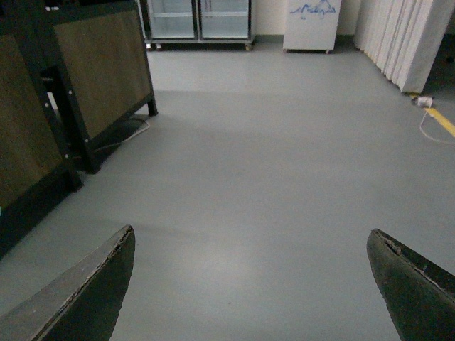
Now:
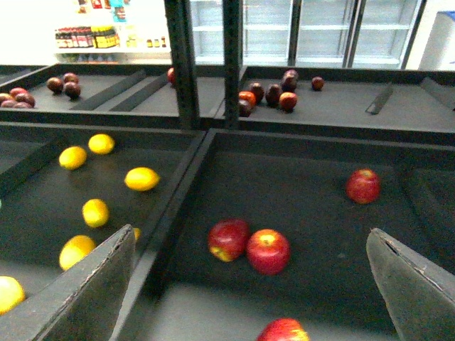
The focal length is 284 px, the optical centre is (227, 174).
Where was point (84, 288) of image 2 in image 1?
on the gripper
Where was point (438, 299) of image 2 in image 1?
on the gripper
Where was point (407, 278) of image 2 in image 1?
on the gripper
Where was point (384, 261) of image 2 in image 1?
on the gripper
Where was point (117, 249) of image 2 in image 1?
on the gripper
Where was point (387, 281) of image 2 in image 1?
on the gripper
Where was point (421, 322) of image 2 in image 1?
on the gripper
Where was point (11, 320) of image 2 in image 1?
on the gripper
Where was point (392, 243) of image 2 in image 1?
on the gripper
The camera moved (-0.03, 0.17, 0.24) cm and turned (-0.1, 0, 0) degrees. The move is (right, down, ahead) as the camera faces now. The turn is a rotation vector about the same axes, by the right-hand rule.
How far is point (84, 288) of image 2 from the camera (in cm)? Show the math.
In image 1: it moves with the camera, so can't triangulate
Depth by eye ≈ 7.0 cm
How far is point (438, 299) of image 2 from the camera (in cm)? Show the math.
In image 1: it moves with the camera, so can't triangulate
Depth by eye ≈ 7.1 cm
